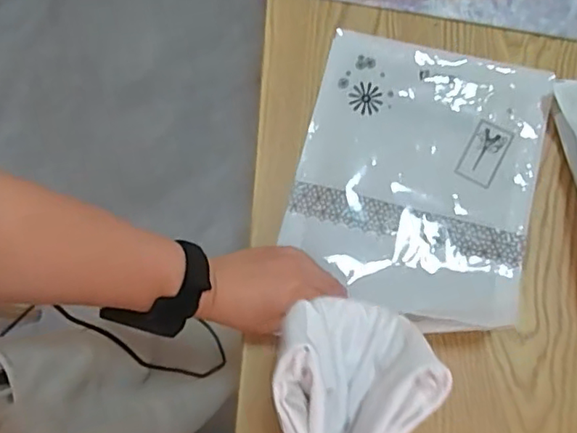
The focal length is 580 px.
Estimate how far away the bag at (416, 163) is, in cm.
57.8
